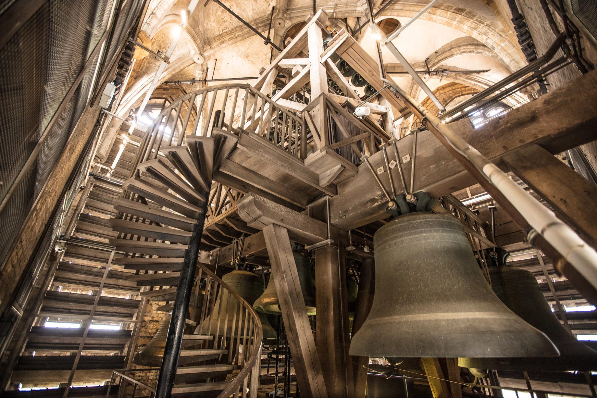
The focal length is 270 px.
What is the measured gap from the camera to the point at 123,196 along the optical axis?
412cm

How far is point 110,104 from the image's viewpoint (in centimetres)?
432

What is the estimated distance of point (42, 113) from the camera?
108 centimetres

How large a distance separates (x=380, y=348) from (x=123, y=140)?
1224cm

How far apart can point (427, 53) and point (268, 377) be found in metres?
12.8

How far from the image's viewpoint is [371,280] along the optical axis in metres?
3.84

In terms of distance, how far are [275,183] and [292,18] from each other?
850cm

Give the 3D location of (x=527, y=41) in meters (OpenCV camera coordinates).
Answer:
(3.07, -2.12, 3.62)

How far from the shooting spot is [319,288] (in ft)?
10.6

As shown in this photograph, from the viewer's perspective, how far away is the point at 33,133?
1045mm

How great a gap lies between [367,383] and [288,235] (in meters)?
5.51

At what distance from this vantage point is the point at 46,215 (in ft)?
7.22

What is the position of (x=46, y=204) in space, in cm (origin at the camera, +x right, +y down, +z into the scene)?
(-184, 4, 197)

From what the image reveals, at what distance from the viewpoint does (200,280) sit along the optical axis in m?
5.09

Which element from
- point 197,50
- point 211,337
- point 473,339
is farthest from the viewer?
point 197,50

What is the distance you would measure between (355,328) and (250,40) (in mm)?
10669

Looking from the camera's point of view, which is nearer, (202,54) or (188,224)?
(188,224)

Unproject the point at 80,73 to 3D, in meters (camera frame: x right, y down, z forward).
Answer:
(-1.15, -0.66, 1.42)

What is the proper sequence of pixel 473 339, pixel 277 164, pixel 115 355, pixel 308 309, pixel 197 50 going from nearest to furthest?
pixel 473 339 < pixel 277 164 < pixel 308 309 < pixel 115 355 < pixel 197 50

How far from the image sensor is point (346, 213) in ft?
10.8

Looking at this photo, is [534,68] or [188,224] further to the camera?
[188,224]

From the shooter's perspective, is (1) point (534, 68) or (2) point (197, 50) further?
(2) point (197, 50)

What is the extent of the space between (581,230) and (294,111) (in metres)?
4.57
